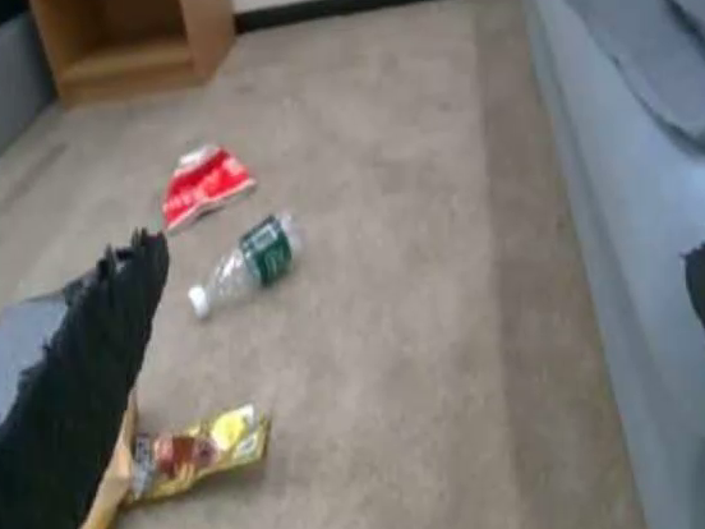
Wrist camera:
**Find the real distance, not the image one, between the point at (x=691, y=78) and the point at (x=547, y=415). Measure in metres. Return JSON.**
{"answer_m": 0.33}

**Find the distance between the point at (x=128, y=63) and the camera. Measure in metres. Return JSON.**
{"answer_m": 1.64}

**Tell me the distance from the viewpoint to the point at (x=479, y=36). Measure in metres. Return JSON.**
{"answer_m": 1.50}

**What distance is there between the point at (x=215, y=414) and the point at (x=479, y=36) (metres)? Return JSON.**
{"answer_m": 1.03}

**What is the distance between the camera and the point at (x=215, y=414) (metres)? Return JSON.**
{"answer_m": 0.76}

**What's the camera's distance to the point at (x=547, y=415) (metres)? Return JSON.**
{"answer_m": 0.67}

